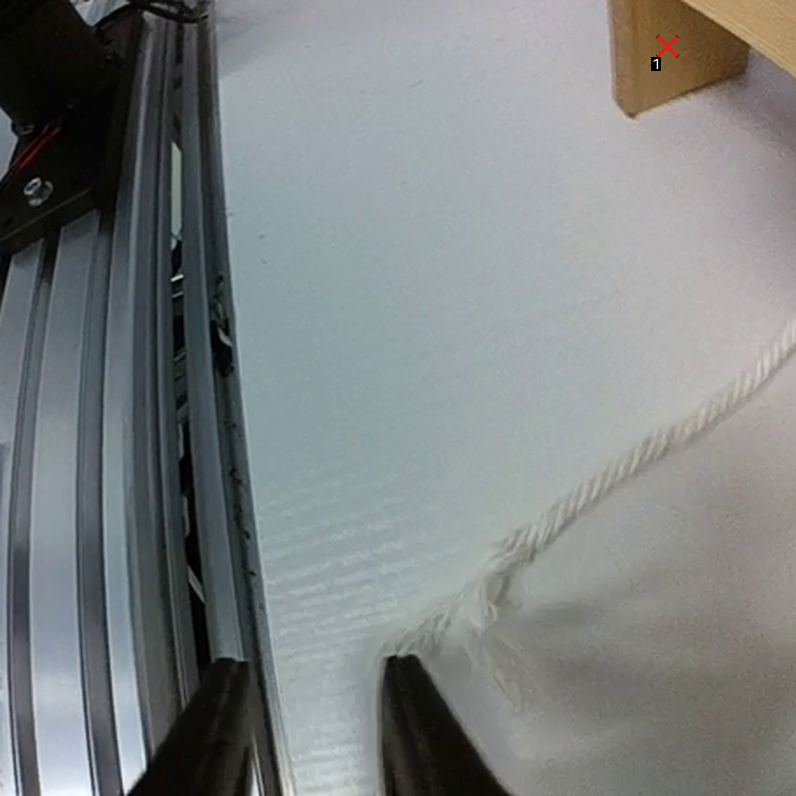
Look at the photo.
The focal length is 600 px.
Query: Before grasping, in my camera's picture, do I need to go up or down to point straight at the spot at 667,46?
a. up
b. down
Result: a.
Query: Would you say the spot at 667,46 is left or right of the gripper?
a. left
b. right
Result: b.
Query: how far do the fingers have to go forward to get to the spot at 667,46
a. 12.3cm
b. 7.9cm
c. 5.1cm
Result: a.
